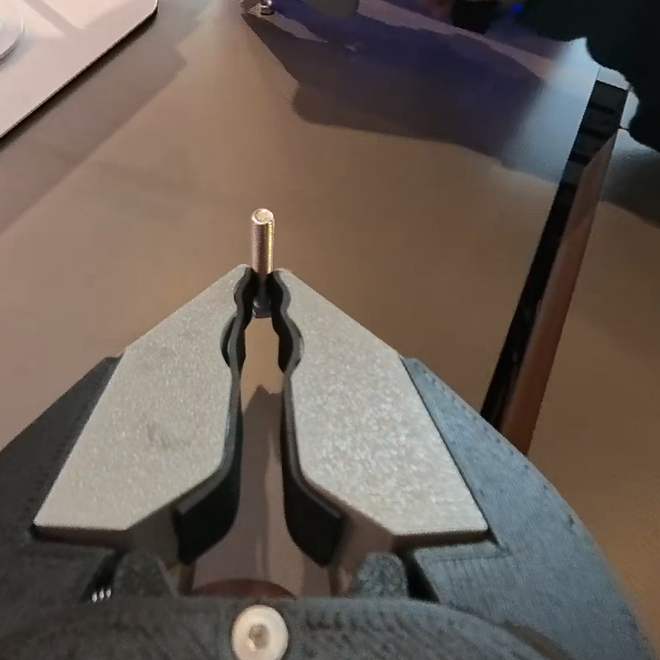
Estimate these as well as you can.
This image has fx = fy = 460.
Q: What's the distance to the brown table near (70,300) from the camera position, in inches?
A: Estimated at 7.4 in.
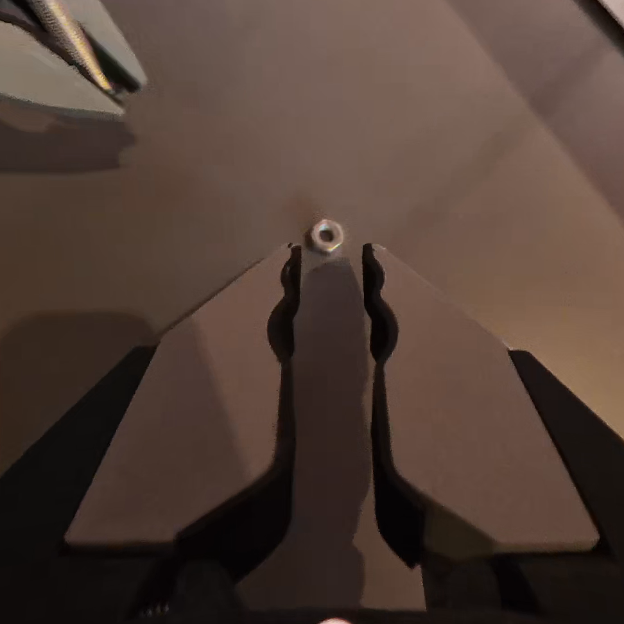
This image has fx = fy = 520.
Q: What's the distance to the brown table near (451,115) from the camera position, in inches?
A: Estimated at 7.0 in.
